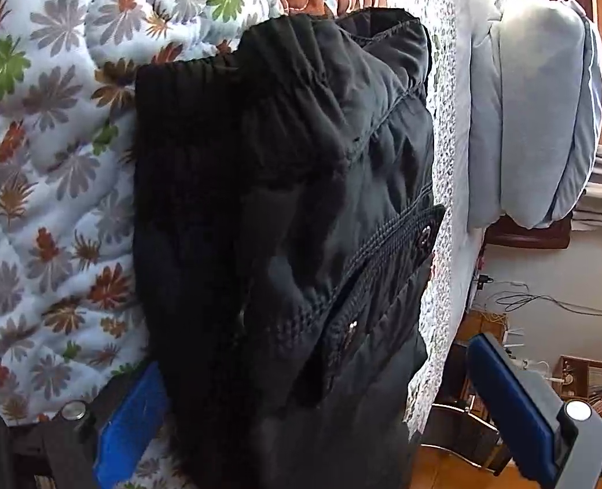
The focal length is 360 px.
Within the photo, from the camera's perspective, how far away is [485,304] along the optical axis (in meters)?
2.476

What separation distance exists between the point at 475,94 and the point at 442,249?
46.3cm

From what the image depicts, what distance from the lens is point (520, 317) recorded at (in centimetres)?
239.6

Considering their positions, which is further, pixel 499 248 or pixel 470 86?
pixel 499 248

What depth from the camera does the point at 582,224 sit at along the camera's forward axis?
5.527ft

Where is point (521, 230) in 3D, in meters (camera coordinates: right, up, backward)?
(1.362, 0.086, -1.909)

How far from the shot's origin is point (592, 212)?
160.8 cm

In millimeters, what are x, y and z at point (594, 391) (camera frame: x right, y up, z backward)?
(2474, -1275, -2070)

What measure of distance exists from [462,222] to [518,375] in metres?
1.018

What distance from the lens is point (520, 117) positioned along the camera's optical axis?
0.798 metres

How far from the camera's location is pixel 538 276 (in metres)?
2.146

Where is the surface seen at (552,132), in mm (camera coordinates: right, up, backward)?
(700, 318, -780)

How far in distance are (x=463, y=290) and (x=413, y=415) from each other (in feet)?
2.051

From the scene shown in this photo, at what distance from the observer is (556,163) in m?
0.839

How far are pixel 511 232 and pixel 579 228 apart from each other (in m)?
0.470

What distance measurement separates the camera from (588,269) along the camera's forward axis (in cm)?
189.4

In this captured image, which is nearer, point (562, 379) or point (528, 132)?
point (528, 132)

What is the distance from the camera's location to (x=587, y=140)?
80.4cm

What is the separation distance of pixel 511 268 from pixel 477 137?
171.6cm

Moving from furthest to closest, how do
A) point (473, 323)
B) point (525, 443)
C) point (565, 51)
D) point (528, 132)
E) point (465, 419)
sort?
1. point (473, 323)
2. point (465, 419)
3. point (528, 132)
4. point (565, 51)
5. point (525, 443)

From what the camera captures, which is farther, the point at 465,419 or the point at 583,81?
the point at 465,419

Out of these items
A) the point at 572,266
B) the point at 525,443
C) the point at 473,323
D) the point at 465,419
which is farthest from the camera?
the point at 473,323

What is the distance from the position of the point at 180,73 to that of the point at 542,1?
994 mm
